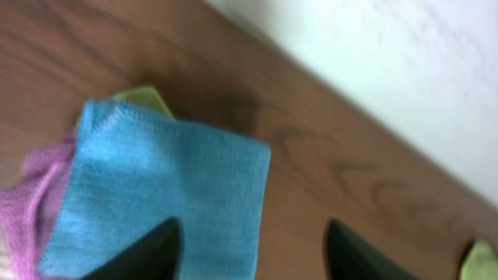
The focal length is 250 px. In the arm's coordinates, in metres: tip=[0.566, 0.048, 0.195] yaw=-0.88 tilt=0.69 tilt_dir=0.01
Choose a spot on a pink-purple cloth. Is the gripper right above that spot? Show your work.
Pink-purple cloth: pixel (29, 202)
Going straight down, the gripper lands at: (185, 193)
Error right in the picture ≈ -0.092 m
Error up in the picture ≈ -0.002 m
Picture right, in the arm's axes = (cos(yaw), sin(yaw)) = (cos(-0.88), sin(-0.88)) = (0.637, -0.771)
Picture up, in the arm's axes = (-sin(yaw), cos(yaw)) = (0.771, 0.637)
Move = error right * picture right + error up * picture up = -0.092 * (0.637, -0.771) + (-0.002) * (0.771, 0.637) = (-0.060, 0.070) m
Goal = tip + move = (0.566, 0.048) + (-0.060, 0.070) = (0.506, 0.118) m
Distance to move = sqrt((-0.060)^2 + 0.070^2) = 0.092 m
Lined up (within 0.02 m)? 0.092 >= 0.02, so no
